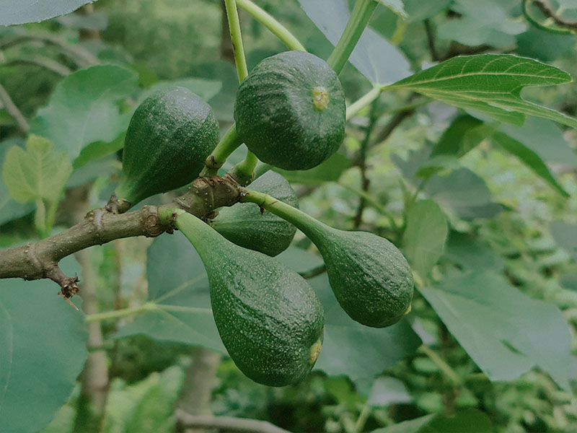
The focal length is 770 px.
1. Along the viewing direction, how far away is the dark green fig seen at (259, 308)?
25.1 centimetres
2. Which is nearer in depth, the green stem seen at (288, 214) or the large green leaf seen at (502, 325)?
the green stem
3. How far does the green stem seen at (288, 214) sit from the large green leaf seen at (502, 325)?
19.1 centimetres
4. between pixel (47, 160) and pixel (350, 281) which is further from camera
pixel (47, 160)
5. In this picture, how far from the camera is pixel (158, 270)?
43.1 centimetres
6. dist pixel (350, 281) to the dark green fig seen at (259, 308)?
3.6 centimetres
